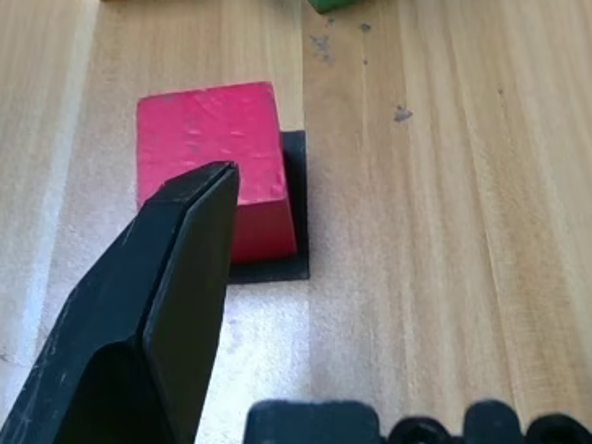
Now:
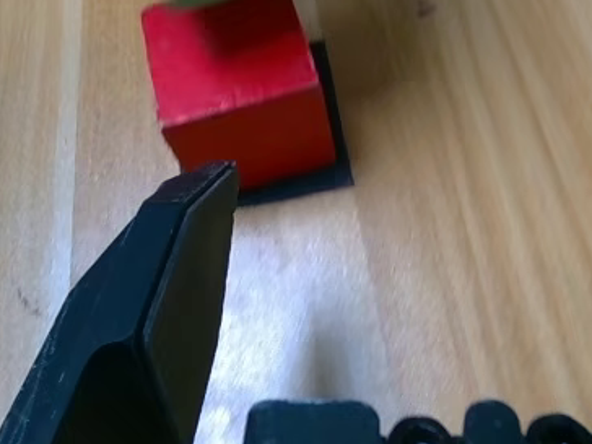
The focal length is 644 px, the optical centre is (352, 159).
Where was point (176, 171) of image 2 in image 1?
hidden
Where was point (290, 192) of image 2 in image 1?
[250, 276]
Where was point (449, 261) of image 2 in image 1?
[382, 363]
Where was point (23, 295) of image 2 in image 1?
out of view
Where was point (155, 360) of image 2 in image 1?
on the gripper
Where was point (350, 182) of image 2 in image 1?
[306, 274]
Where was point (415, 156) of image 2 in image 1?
[368, 258]
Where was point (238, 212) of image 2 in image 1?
hidden
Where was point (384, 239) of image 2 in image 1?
[327, 334]
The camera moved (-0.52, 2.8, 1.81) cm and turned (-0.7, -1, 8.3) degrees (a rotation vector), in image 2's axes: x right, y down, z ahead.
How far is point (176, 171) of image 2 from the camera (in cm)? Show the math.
Match in image 1: hidden, so can't triangulate
Depth by eye ~ 18.6 cm
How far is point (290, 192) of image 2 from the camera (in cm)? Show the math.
Match in image 1: (250, 276)
Lens distortion: small
Without the rotation = (250, 276) rotated by (0.7, 1, -8.3) degrees = (279, 280)
Disparity in y = 280 - 192 = 88 px
Pixels from centre = 280 - 159 = 121 px
Depth = (focal length * move down - pixels from centre * move ahead) / disparity = (644 * 2.8 - 121 * 1.81) / 88 = (1803.2 - 219.01) / 88 = 1584.19 / 88 = 18.0 cm
